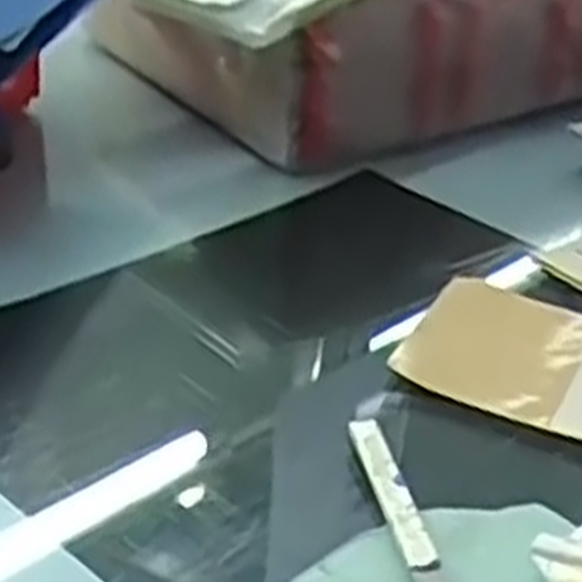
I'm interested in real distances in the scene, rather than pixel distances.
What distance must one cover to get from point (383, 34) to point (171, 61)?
13.6 cm

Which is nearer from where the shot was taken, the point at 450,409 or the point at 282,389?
the point at 450,409

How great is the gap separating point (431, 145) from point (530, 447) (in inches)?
11.18

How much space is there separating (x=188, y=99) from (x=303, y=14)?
0.139 m

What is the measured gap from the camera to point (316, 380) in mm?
1287

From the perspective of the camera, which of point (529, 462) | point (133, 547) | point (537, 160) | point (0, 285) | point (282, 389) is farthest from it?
point (133, 547)

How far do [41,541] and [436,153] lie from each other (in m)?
0.961

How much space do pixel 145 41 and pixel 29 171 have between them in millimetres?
108

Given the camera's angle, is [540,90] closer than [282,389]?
Yes

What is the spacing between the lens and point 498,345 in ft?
1.656

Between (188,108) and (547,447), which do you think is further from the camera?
(188,108)

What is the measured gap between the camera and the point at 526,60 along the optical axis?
71.9 cm

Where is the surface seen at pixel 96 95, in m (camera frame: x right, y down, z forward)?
(-0.120, -0.120, 0.773)

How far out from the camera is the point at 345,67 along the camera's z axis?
62.4 centimetres

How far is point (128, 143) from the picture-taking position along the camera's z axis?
0.762 meters

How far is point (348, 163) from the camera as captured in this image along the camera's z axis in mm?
649

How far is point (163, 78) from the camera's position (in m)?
0.717

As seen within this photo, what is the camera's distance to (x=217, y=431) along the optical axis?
1.645 m

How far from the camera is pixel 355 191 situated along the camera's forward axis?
0.657 m

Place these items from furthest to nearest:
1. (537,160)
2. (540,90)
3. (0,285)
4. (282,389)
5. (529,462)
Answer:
(282,389) > (540,90) > (537,160) > (0,285) > (529,462)

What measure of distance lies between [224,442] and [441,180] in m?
1.016

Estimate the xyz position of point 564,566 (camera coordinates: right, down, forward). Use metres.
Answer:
(0.089, 0.089, 0.378)

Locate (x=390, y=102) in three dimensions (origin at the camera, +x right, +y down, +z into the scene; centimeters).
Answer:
(5.5, -10.1, 66.0)
